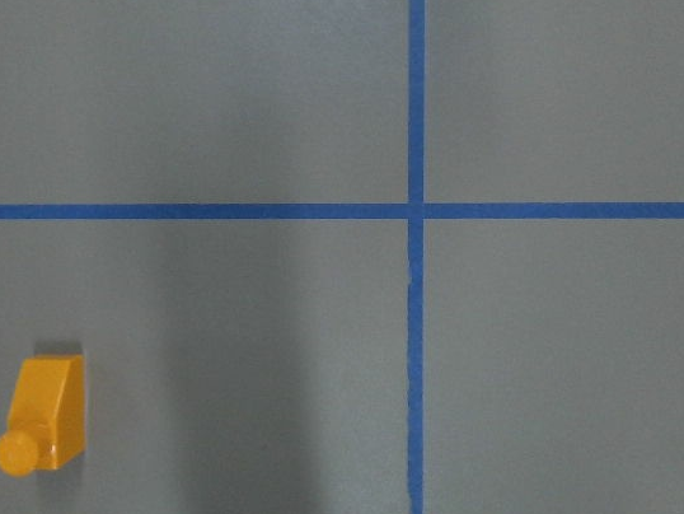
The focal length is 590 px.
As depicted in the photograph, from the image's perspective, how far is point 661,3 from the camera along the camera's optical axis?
36.6 centimetres

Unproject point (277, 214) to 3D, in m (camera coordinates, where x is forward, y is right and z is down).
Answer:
(0.377, -0.041, -0.027)

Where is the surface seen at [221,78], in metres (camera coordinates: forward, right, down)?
(0.375, -0.077, -0.115)

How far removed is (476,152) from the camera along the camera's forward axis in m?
0.372

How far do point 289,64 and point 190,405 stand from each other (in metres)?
0.230

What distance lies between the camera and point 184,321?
1.249ft

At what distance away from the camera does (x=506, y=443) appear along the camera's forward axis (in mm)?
378

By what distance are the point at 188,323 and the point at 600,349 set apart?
262 millimetres

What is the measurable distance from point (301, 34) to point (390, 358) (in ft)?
0.703

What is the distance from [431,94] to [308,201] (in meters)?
0.103

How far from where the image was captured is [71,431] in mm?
367

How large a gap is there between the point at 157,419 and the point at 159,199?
0.472 ft

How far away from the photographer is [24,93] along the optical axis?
378 millimetres

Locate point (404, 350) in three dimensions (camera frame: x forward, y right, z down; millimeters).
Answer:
(378, 40, 60)

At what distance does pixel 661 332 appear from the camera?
0.374 meters

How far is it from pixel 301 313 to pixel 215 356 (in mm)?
63

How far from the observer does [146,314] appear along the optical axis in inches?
15.01

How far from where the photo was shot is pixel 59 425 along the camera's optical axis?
35.2 cm
